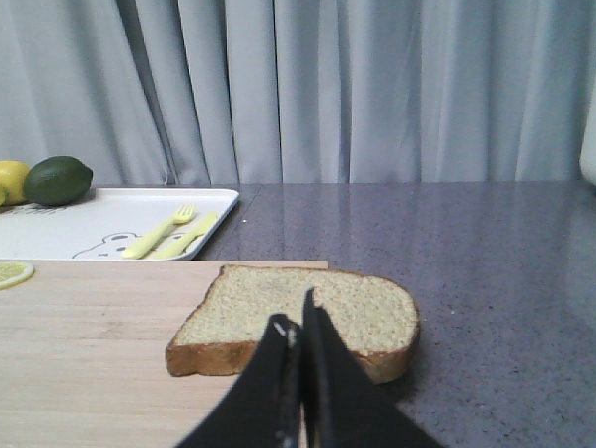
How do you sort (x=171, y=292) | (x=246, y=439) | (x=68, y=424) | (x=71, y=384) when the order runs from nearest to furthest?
(x=246, y=439), (x=68, y=424), (x=71, y=384), (x=171, y=292)

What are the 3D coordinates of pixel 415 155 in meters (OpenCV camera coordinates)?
(0.180, -0.105, 0.747)

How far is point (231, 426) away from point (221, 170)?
2.422ft

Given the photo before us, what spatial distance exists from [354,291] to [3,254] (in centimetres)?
38.2

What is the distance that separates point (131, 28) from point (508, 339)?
666 millimetres

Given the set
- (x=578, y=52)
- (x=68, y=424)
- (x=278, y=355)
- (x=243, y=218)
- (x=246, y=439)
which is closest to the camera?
(x=246, y=439)

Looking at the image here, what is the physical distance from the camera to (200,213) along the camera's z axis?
61.6 centimetres

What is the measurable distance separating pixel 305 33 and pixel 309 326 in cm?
64.6

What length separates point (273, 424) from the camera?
0.070 metres

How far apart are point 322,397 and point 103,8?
2.531 feet

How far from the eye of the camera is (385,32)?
671 millimetres

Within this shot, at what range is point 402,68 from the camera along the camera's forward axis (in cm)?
70.3

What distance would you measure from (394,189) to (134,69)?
0.433m

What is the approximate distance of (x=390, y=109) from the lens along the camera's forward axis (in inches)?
28.39

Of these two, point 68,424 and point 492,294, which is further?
point 492,294

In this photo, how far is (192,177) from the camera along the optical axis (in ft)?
2.603

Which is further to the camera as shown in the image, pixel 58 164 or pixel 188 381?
pixel 58 164

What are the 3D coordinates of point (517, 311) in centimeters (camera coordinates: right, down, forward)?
(16.3, 6.5, 36.7)

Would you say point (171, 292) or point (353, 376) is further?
point (171, 292)

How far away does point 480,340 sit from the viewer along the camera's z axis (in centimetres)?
33.0

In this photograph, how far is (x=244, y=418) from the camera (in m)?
0.072

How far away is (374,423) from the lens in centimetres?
7.0

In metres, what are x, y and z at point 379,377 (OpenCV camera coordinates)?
(0.044, 0.083, 0.266)
